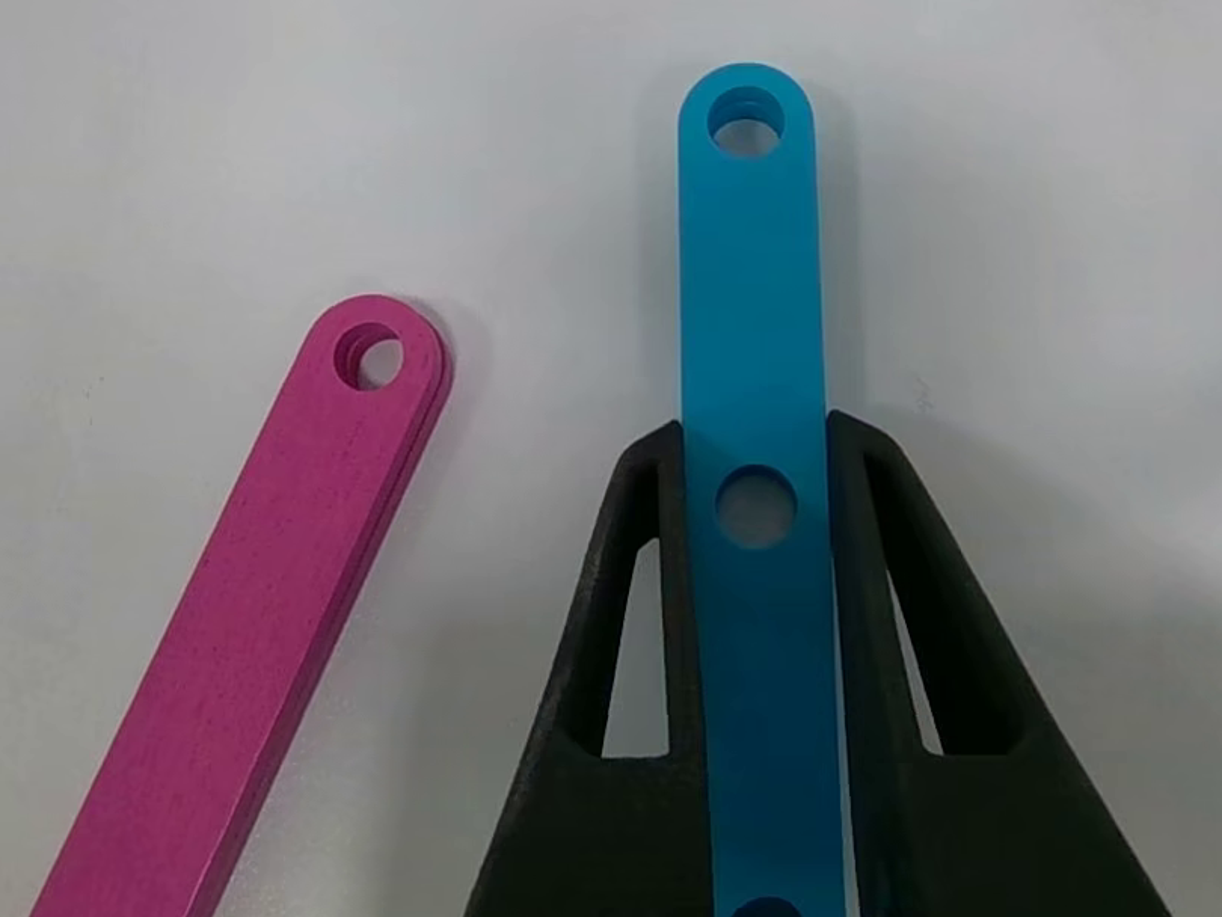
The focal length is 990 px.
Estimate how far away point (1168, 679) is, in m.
0.121
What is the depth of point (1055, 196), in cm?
13.1
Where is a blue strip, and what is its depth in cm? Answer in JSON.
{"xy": [756, 439], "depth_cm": 12.1}
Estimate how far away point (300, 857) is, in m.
0.121
